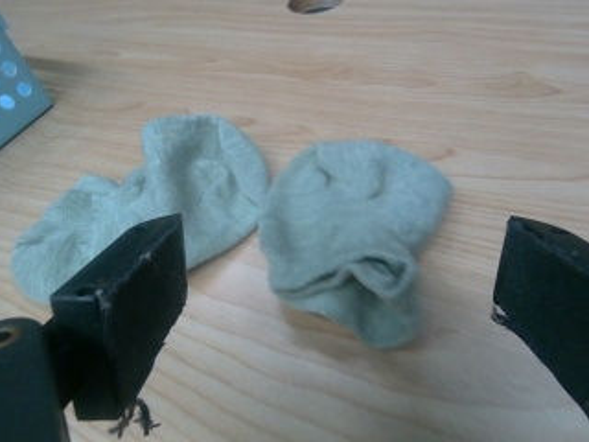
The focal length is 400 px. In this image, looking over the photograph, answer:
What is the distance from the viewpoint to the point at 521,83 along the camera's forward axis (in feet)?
0.759

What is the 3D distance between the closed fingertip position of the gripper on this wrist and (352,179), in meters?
0.063

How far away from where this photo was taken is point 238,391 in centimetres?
14.7

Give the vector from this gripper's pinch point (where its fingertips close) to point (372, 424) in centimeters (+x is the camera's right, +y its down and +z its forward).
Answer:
(1.5, 6.1, 2.0)

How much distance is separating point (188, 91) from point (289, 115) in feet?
0.279

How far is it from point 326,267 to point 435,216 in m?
0.059

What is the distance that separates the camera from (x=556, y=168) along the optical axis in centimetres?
18.8

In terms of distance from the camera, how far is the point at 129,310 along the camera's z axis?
0.232 ft

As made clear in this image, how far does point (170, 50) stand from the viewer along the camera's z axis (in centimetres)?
32.9

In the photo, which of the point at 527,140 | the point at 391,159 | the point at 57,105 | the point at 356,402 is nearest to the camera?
the point at 356,402

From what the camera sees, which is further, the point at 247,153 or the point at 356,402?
the point at 247,153

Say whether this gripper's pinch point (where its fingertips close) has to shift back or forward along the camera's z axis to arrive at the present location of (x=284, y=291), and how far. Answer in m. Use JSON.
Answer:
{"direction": "forward", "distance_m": 0.031}

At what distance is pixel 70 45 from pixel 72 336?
39.5 cm

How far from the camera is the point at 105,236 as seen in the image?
0.196 meters

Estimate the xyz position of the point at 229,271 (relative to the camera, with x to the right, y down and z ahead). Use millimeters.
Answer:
(-29, 23, 181)

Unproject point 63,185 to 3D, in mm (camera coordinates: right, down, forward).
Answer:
(-138, -21, 240)

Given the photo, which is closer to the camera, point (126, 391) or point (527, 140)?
point (126, 391)

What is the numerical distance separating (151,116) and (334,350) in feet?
0.666

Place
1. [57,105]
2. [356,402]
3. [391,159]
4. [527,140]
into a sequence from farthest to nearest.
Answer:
[57,105] → [527,140] → [391,159] → [356,402]

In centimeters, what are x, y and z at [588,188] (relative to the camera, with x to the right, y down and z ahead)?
(13.3, -1.5, 17.7)

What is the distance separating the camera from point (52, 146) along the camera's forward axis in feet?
0.880

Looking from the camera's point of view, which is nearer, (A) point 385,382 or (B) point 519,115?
(A) point 385,382

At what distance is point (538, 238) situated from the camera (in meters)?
0.081

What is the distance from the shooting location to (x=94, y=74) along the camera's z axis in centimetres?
32.4

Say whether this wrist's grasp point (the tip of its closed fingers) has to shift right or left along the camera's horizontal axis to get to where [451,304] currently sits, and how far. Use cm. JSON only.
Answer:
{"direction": "right", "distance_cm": 5.0}

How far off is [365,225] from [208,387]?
0.276 ft

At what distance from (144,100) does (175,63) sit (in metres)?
0.048
